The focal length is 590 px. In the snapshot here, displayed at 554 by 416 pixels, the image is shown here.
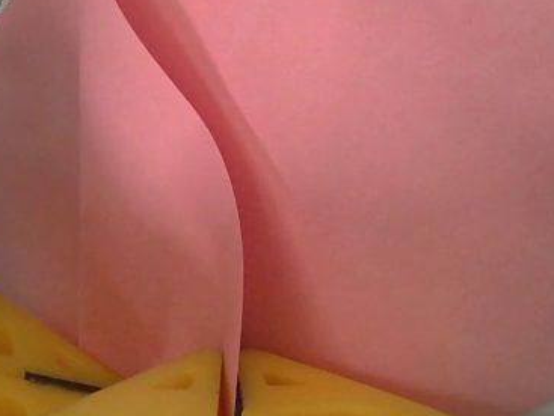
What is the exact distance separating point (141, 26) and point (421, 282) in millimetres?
57

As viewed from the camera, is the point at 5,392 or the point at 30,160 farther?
the point at 30,160

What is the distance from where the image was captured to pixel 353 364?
8.6 centimetres

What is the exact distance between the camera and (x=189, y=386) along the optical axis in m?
0.079

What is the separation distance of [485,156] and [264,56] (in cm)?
3.2

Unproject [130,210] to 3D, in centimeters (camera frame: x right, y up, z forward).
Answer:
(-2.4, 0.0, 9.6)

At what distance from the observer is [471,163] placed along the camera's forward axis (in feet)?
0.239

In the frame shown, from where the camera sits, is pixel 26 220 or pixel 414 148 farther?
pixel 26 220

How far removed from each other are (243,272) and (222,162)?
0.056ft

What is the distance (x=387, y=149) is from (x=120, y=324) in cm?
5.7

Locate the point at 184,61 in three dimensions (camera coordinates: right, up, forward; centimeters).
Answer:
(-1.4, 2.3, 8.8)

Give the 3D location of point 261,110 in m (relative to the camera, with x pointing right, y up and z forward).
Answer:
(-0.002, 0.014, 0.084)

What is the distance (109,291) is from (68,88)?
0.119 ft

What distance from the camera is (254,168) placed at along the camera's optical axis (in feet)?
0.284

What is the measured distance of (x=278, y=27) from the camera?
80 mm

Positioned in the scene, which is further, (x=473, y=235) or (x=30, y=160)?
(x=30, y=160)

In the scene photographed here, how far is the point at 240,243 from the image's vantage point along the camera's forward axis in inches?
3.44

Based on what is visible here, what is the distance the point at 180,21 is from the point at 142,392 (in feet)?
0.174

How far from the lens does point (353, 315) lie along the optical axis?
0.085 m

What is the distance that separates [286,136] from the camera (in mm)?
83

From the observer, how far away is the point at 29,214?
4.33 inches
